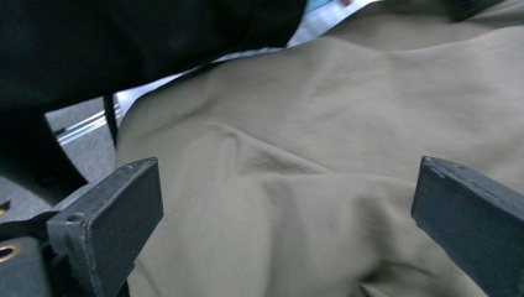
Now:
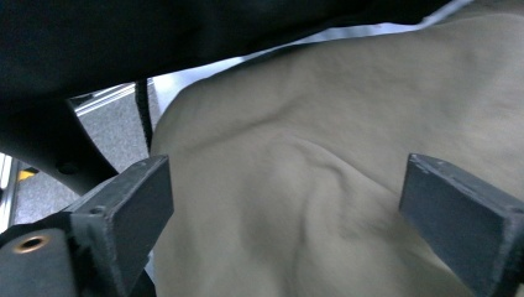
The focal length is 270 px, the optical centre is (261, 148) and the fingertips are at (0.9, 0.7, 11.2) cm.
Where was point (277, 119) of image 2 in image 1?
[202, 112]
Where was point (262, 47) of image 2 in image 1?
[186, 68]
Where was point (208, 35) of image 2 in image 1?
[148, 64]
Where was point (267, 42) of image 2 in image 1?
[188, 65]
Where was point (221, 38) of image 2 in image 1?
[157, 65]
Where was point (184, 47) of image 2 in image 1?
[133, 72]
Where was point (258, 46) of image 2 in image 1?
[183, 67]
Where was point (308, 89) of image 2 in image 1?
[220, 90]
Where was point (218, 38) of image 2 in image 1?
[154, 65]
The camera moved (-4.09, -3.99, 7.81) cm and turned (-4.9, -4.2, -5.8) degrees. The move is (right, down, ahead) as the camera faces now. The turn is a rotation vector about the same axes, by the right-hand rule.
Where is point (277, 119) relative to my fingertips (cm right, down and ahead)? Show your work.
Match in image 1: (202, 112)
Lens distortion: small
Without the rotation = (202, 112) rotated by (4.9, 4.2, 5.8) degrees = (227, 84)
Disparity in x = 227 - 277 = -50 px
Pixels from centre = 227 - 261 = -34 px
Depth = (focal length * move right - pixels from centre * move ahead) / disparity = (270 * (-4.09) - (-34) * 7.81) / (-50) = (-1104.3 - (-265.54)) / (-50) = -838.76 / (-50) = 16.8 cm
Right of the camera = (x - centre x) * depth / focal length = (277 - 261) * 16.8 / 270 = 1.0 cm
Down from the camera = (y - centre y) * depth / focal length = (119 - 148) * 16.8 / 270 = -1.8 cm
From the fingertips = (right, down, depth) - fingertips = (1.0, -1.8, 16.8) - (0.9, 0.7, 11.2) = (0.1, -2.5, 5.6) cm
If I closed now, would that point be between the fingertips? no
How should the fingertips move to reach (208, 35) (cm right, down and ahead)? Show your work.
Match in image 1: (148, 64)
Lens distortion: small
Without the rotation = (148, 64) rotated by (4.9, 4.2, 5.8) degrees = (178, 30)
Disparity in x = 178 - 208 = -30 px
Pixels from centre = 178 - 261 = -83 px
Depth = (focal length * move right - pixels from centre * move ahead) / disparity = (270 * (-4.09) - (-83) * 7.81) / (-30) = (-1104.3 - (-648.23)) / (-30) = -456.07 / (-30) = 15.2 cm
Right of the camera = (x - centre x) * depth / focal length = (208 - 261) * 15.2 / 270 = -3.0 cm
Down from the camera = (y - centre y) * depth / focal length = (35 - 148) * 15.2 / 270 = -6.4 cm
From the fingertips = (right, down, depth) - fingertips = (-3.0, -6.4, 15.2) - (0.9, 0.7, 11.2) = (-3.9, -7.1, 4.0) cm
If I closed now, would that point be between the fingertips? no
